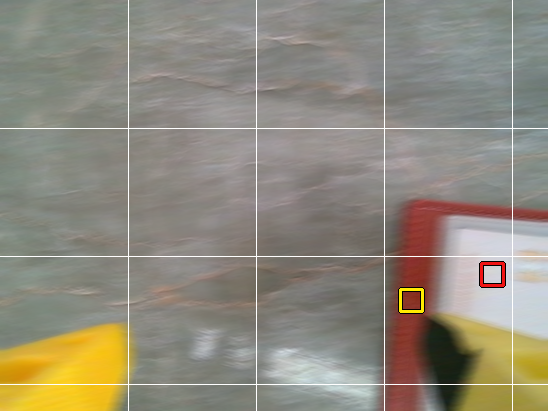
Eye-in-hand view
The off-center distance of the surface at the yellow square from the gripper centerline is 2.2 in right.
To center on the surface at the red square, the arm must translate right.
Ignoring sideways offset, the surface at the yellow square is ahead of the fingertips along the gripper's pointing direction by 1.4 in.
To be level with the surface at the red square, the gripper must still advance 1.3 in.
